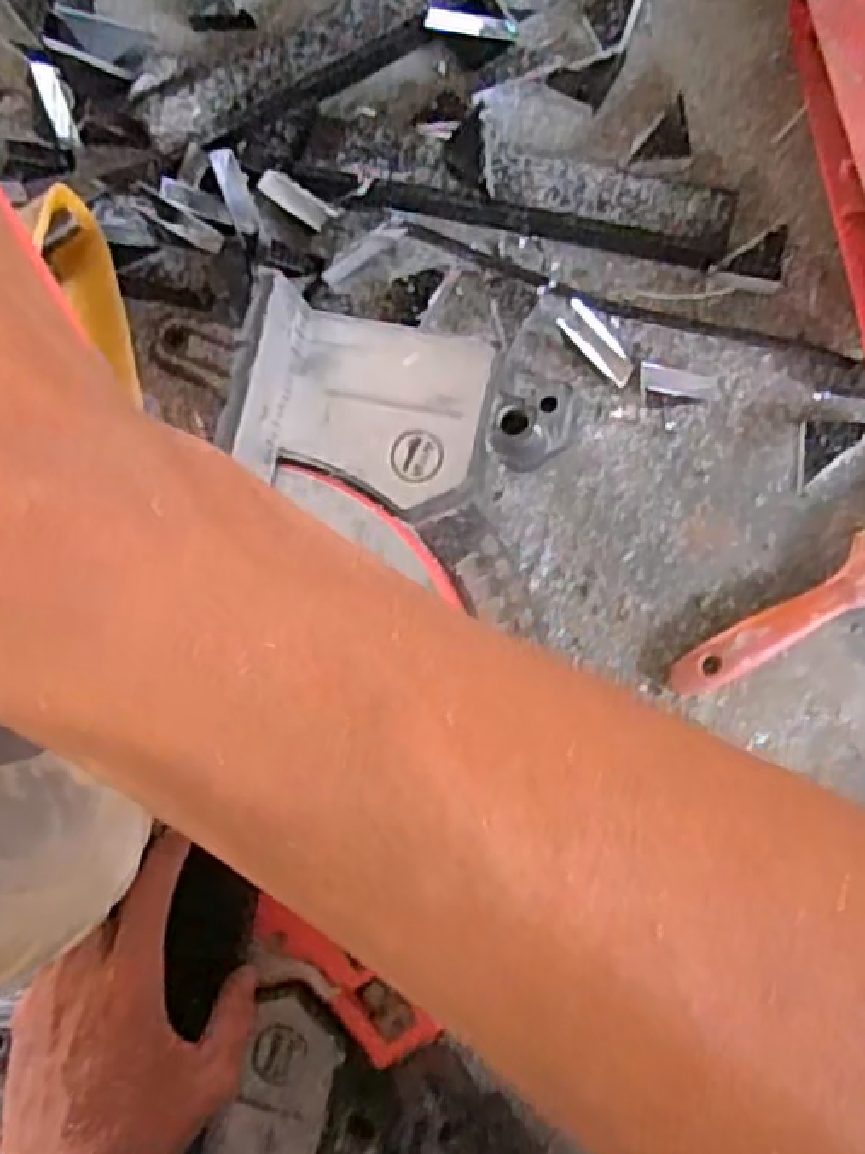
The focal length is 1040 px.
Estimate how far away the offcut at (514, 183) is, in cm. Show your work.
Edge pixels: (301, 143), (732, 221)
Real span: about 25.9 cm
Apparent span = sqrt((732 - 301)^2 + (221 - 143)^2) = 438 px
Distance from the camera = focal length * real span / apparent span = 1040 * 25.9 / 438 = 61.5 cm
